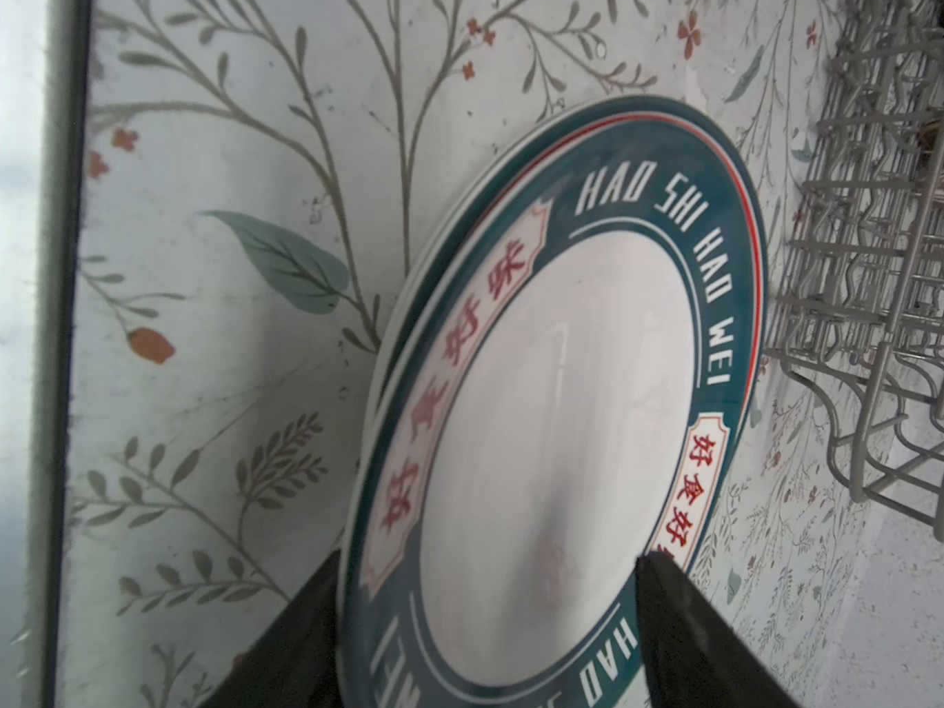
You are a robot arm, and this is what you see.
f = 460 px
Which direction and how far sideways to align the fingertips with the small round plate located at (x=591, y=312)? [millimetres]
31 mm right to line up with the small round plate located at (x=591, y=312).

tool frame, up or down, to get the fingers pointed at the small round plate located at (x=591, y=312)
To aim directly at the small round plate located at (x=591, y=312), the end effector must shift, in its own frame, up.

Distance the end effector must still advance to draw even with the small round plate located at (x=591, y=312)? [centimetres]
Something like 7.1 cm.

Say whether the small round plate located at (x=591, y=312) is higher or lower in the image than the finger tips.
The small round plate located at (x=591, y=312) is higher in the image.

